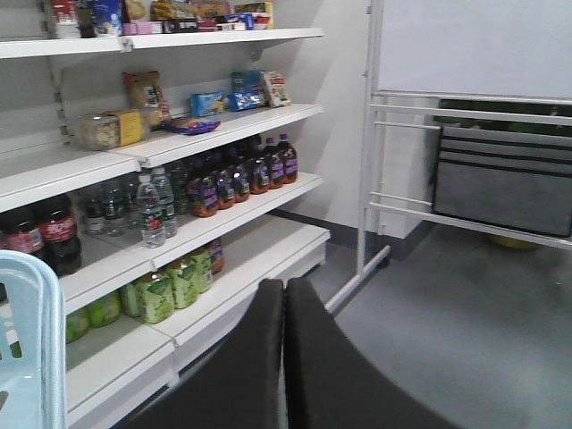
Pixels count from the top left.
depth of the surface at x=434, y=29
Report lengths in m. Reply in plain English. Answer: The camera is separated from the surface at x=434, y=29 by 1.3 m.
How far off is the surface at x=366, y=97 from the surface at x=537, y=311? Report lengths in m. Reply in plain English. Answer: Straight-line distance, the surface at x=537, y=311 to the surface at x=366, y=97: 1.0 m.
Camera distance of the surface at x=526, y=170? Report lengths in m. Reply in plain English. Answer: From where the picture was taken, the surface at x=526, y=170 is about 1.3 m away.
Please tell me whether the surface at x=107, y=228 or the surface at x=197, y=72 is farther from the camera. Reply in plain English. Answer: Comparing the surface at x=107, y=228 with the surface at x=197, y=72, the object at greater depth is the surface at x=197, y=72.
